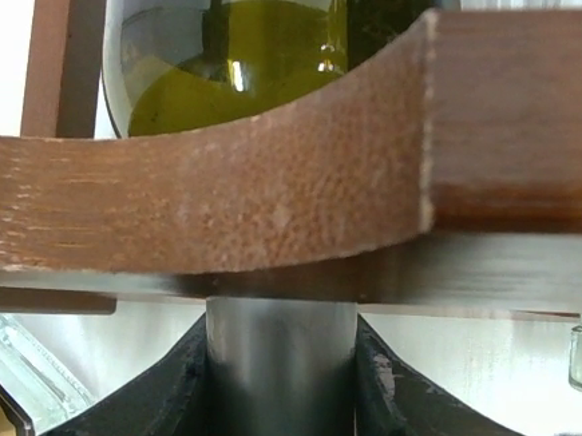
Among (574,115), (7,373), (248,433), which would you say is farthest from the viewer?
(7,373)

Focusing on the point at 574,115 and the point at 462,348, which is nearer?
the point at 574,115

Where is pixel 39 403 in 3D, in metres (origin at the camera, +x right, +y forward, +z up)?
(-0.073, 0.163, -0.054)

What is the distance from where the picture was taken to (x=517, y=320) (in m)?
0.173

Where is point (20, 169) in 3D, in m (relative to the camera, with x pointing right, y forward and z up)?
(-0.030, 0.064, 0.005)

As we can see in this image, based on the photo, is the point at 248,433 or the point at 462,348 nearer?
the point at 248,433

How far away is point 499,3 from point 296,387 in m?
0.151

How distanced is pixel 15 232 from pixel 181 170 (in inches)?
0.75

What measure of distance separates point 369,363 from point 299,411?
1.6cm

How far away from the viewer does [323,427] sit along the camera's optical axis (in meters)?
0.095

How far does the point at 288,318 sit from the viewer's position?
0.094 meters

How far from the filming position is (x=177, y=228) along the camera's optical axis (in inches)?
2.37

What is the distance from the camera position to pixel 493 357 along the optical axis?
173 millimetres

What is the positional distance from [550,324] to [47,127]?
0.517 feet

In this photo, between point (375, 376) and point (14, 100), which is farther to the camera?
point (14, 100)

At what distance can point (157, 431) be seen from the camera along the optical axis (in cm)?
7.2

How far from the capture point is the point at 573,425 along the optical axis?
166 millimetres

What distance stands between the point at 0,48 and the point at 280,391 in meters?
0.189

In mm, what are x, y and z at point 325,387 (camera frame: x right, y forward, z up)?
(6, 95, -28)

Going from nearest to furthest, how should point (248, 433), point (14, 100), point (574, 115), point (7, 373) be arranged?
point (574, 115)
point (248, 433)
point (7, 373)
point (14, 100)

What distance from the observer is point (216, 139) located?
0.200ft

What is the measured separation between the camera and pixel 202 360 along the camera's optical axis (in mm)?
106

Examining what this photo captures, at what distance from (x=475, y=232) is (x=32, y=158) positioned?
48mm
